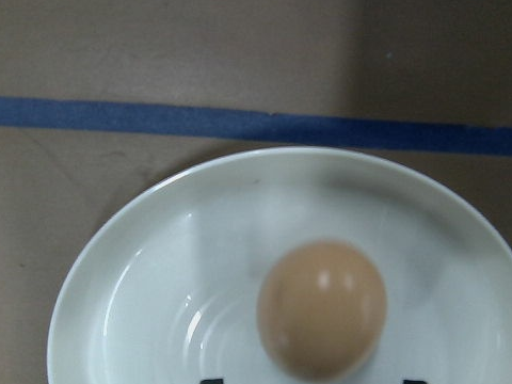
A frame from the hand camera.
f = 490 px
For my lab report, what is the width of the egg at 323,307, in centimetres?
5.0 centimetres, roughly.
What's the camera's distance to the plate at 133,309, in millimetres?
192 millimetres.
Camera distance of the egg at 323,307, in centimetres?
The depth is 18.4 centimetres.
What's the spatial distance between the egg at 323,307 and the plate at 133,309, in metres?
Around 0.073 metres, point to point.
